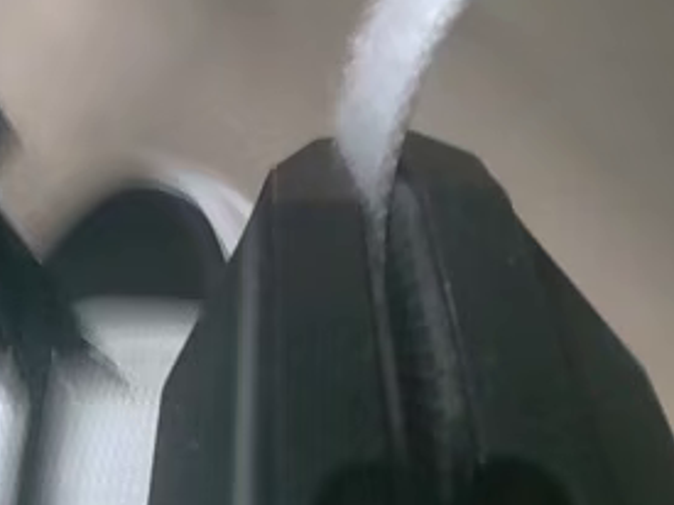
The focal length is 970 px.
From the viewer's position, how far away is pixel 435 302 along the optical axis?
6.7cm

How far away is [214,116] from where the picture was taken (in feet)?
0.625

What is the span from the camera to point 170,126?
0.201 m

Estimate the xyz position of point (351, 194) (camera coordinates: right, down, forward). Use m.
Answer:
(0.001, -0.005, 0.076)

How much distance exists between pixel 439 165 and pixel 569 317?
0.017m

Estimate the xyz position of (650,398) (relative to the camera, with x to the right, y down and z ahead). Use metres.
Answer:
(0.020, 0.009, 0.064)

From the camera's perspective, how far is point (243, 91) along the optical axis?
18.6cm

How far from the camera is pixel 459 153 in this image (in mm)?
79

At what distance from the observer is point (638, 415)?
0.208 feet

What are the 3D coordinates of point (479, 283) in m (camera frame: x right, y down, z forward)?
(0.010, 0.002, 0.068)

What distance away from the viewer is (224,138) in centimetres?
18.6

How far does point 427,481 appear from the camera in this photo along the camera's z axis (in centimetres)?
6.4

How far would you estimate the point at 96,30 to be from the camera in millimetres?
234
